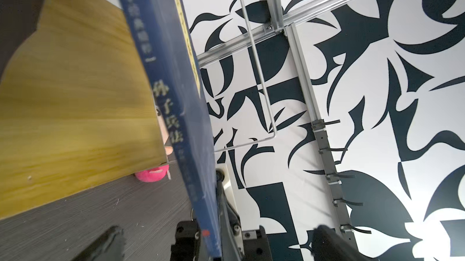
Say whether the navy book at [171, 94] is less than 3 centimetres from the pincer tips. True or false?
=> False.
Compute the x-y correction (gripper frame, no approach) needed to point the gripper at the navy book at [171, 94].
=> Left: 1.6 centimetres, up: 6.4 centimetres.
